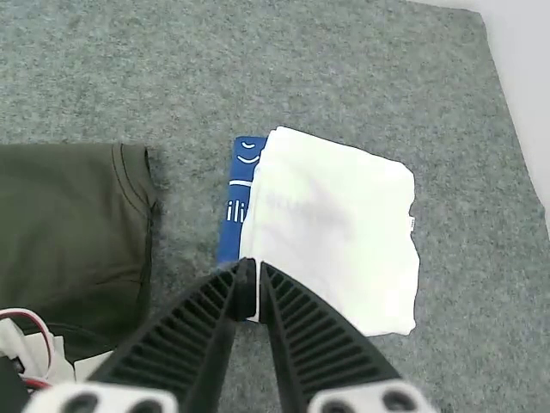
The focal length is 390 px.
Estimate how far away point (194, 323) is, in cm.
10.1
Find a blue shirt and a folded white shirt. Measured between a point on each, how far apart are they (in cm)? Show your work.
Blue shirt: pixel (244, 172), depth ~ 35.1 cm
Folded white shirt: pixel (336, 233), depth ~ 31.9 cm
Offset across the image ~ 9.5 cm
Depth offset = 35.1 - 31.9 = 3.2 cm
Distance = sqrt(offset across the image**2 + depth offset**2) = sqrt(9.5**2 + 3.2**2) = 10.0 cm
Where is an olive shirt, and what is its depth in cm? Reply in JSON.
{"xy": [61, 223], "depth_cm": 31.7}
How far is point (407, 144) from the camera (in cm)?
45.3
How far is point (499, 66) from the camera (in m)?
0.54
